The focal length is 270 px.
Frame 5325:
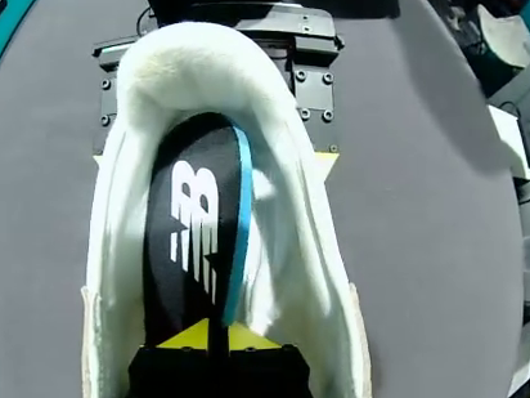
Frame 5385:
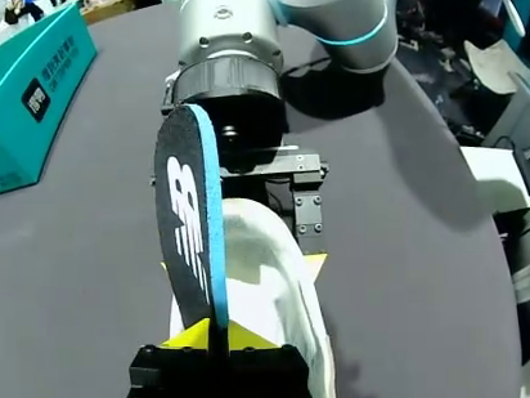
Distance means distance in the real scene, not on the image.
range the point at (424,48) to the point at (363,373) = 288.5 cm.
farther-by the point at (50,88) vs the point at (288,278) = 15.4 cm.
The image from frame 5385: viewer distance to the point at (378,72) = 40.5 cm.
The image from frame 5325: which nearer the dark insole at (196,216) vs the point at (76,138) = The dark insole at (196,216).
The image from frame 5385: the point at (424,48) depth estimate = 202.6 cm.
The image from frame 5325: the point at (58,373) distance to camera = 12.4 cm.
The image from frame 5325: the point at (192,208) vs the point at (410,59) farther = The point at (410,59).
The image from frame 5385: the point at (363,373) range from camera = 19.1 cm.
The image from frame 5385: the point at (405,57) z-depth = 186.1 cm.
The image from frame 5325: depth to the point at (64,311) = 13.8 cm.
